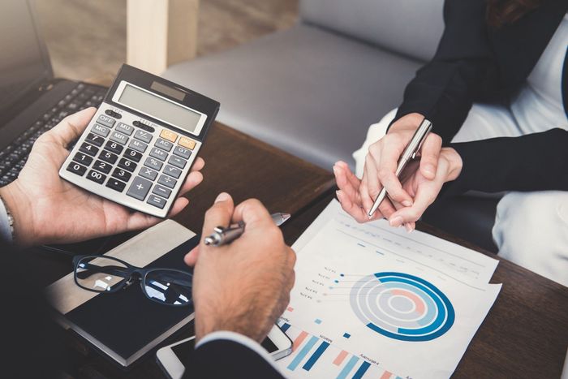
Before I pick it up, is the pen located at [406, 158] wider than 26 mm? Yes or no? no
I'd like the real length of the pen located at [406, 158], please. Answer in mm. around 152 mm
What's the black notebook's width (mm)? around 130 mm
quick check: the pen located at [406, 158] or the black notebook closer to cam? the black notebook
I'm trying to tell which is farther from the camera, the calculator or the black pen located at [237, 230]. the calculator
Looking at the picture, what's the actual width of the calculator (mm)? around 144 mm
